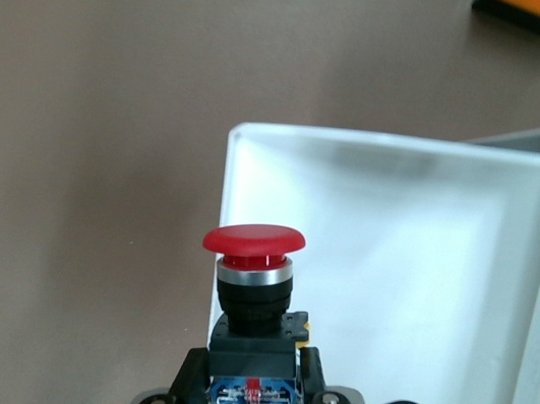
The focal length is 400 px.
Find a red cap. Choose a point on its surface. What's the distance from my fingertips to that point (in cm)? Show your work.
Where the fingertips would meet: pixel (253, 367), depth ≈ 16.4 cm
Red cap: pixel (252, 248), depth ≈ 14.2 cm
Forward = object depth − fingertip depth = 14.2 − 16.4 = -2.2 cm
Right of the fingertips ≈ 0.1 cm
Down from the fingertips ≈ -5.1 cm
Distance = √(forward² + right² + down²) = √((-2.2)² + 0.1² + (-5.1)²) = 5.6 cm
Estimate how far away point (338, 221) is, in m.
0.252
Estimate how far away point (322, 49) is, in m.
0.369
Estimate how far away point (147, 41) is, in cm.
37.3
